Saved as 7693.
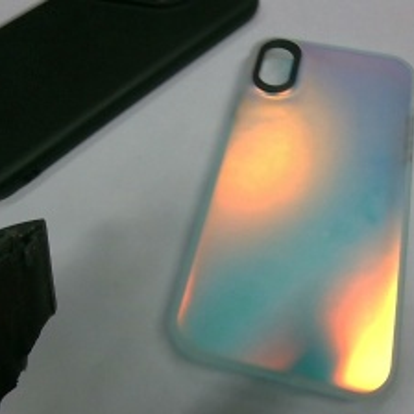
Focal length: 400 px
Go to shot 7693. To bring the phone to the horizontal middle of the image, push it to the right.
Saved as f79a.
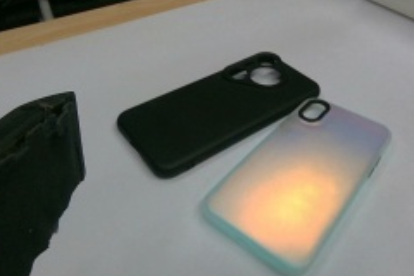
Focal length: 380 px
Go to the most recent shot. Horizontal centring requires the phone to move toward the left.
